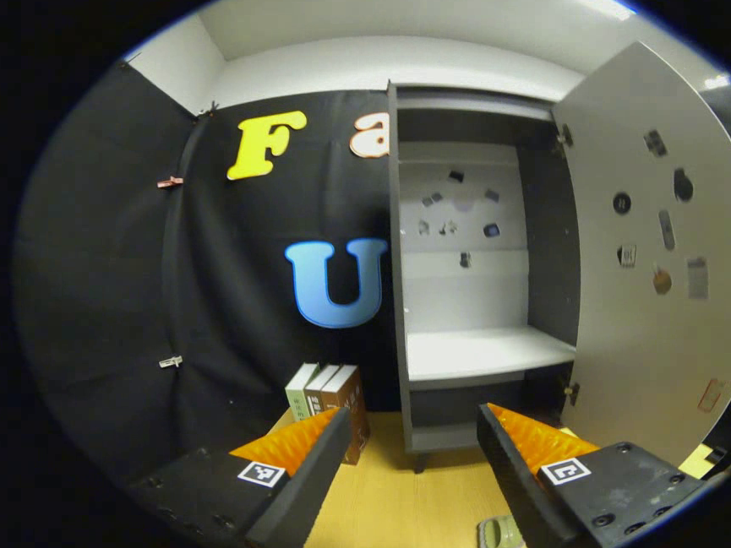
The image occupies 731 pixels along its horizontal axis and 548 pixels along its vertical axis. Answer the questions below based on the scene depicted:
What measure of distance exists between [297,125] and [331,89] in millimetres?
257

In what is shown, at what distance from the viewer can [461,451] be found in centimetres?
51.2

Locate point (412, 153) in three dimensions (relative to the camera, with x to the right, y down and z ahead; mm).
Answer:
(129, -418, 736)

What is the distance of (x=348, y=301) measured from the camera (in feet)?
2.86

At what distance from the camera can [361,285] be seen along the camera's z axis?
87.3cm

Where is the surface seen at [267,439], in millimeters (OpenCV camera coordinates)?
(-52, 89, 102)

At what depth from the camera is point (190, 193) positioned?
816 mm

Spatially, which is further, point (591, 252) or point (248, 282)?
point (248, 282)

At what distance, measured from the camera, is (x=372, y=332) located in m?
0.87

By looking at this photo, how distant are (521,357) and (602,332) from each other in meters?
0.17

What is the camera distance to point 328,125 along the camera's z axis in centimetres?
86.9

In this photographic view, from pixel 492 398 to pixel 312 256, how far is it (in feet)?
2.35

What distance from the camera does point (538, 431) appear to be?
8.7cm

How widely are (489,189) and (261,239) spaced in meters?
0.74

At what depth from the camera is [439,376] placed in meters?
0.43

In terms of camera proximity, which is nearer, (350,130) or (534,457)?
(534,457)

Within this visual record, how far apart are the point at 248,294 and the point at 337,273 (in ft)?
1.04

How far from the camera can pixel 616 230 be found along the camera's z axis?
0.928ft

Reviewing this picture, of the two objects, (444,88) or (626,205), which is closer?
(626,205)

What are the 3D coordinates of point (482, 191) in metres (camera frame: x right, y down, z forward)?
(0.333, -0.282, 0.705)

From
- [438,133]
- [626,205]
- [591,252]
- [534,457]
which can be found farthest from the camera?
[438,133]

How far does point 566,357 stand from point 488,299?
32.0cm

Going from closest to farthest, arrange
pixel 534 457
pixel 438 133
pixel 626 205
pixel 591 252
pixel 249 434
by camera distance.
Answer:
pixel 534 457 < pixel 626 205 < pixel 591 252 < pixel 438 133 < pixel 249 434
